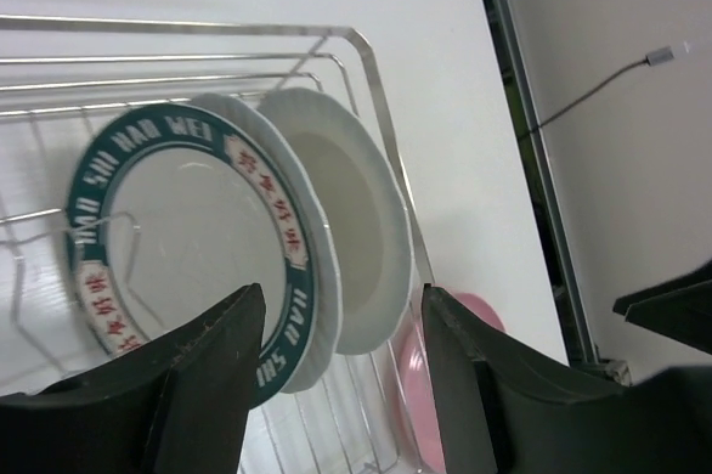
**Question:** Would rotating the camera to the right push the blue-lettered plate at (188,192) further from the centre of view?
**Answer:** yes

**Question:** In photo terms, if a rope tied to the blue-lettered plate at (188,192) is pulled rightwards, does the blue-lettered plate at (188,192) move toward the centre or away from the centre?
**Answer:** toward the centre

